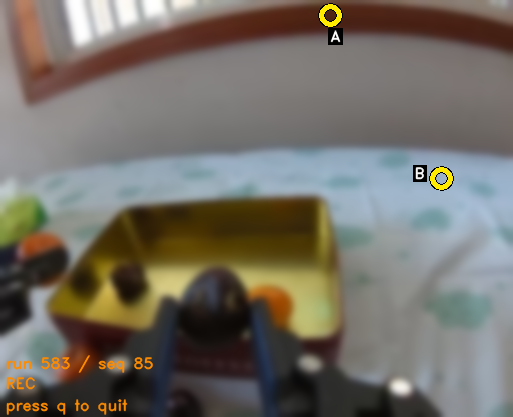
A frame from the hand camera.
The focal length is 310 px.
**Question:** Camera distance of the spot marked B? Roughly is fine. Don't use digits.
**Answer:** Forty-three centimetres

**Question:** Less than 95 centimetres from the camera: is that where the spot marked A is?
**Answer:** Yes

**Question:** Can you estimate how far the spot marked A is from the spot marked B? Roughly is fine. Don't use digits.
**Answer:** Thirty-eight centimetres

